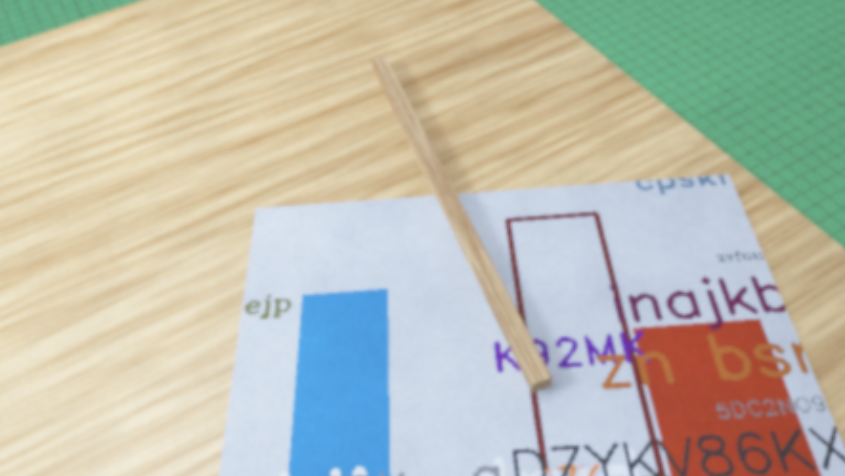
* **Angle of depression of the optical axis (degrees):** 50°
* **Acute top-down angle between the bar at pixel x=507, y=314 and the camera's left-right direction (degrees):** 71°
